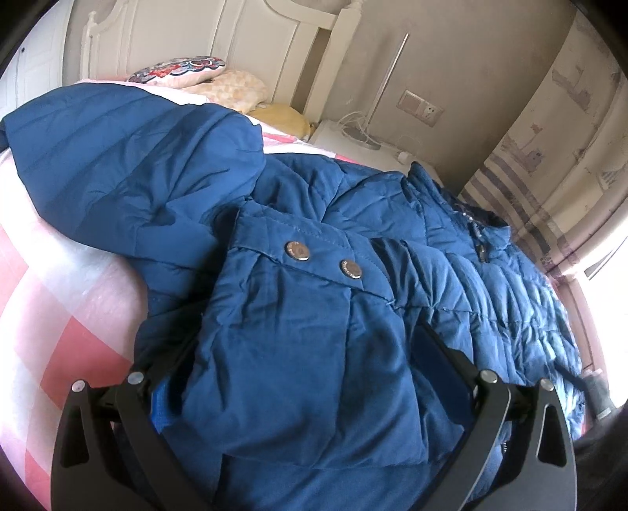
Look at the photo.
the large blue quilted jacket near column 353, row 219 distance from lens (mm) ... 185
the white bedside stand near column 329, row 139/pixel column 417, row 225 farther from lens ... white bedside stand near column 329, row 139
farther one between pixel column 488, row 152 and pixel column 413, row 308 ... pixel column 488, row 152
